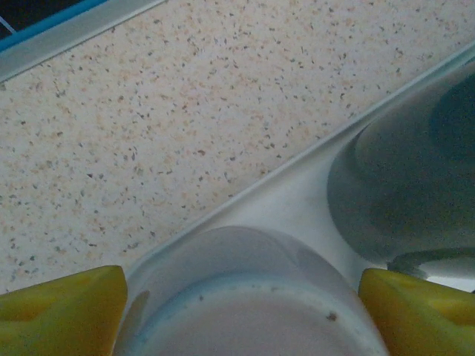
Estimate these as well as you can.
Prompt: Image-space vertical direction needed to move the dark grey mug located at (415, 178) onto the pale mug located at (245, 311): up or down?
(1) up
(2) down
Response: (2)

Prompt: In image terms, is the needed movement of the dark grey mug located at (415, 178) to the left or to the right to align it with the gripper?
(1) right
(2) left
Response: (2)

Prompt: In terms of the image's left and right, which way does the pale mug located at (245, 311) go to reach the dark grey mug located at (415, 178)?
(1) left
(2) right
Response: (2)

